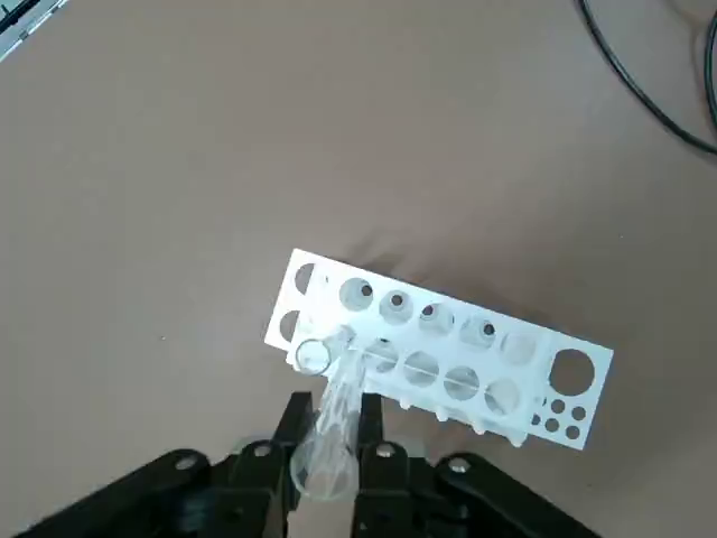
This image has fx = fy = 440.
Q1. need width of the rack at 438,353
Tell me briefly.
A1. 7.8 centimetres, roughly.

Q2. What depth does the camera see the test tube at 327,421 at? Tell me briefly.
A2. 13.3 centimetres from the camera.

Q3. Please estimate the real-world length of the rack at 438,353, taking its longest visible dimension. Tell me briefly.
A3. About 22.3 centimetres.

